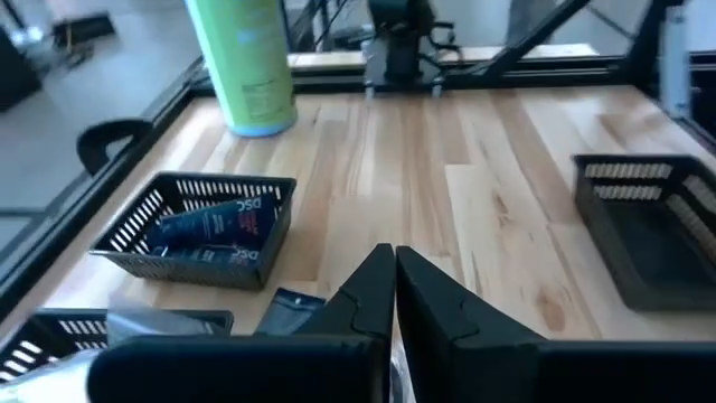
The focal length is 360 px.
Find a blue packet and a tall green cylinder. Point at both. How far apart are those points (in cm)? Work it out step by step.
Blue packet: pixel (235, 223), depth ≈ 34.5 cm
Tall green cylinder: pixel (237, 24), depth ≈ 41.9 cm
Offset across the image ≈ 22.9 cm
Depth offset = 41.9 − 34.5 = 7.4 cm
Straight-line distance = √(offset across the image² + depth offset²) = √(22.9² + 7.4²) = 24.1 cm
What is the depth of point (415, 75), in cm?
58.4
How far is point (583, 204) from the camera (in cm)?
35.0
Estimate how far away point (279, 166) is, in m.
0.466
